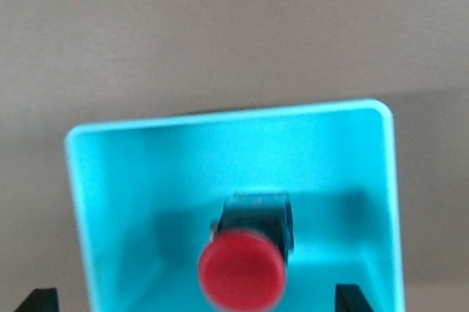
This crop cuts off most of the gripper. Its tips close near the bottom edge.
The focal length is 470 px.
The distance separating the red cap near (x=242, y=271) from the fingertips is 34 millimetres.
